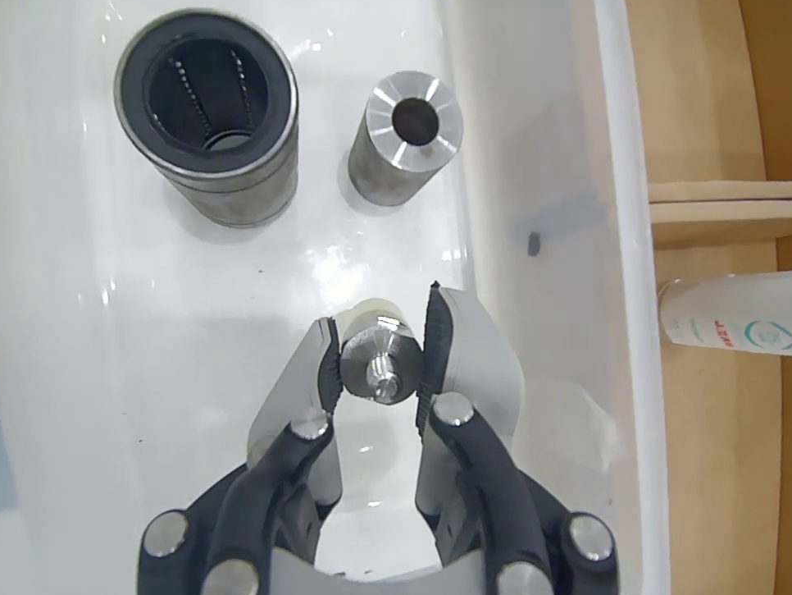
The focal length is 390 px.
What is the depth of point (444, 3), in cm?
19.4
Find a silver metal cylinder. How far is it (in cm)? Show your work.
Location: (411, 130)
Edge pixels: (360, 124), (453, 156)
Span in the image = √((453 − 360)² + (156 − 124)²) = 98 px
True span ≈ 3.7 cm
Distance = focal length × true span ÷ span in the image = 390 × 3.7 ÷ 98 = 14.7 cm
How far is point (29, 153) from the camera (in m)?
0.16
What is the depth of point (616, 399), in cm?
12.1
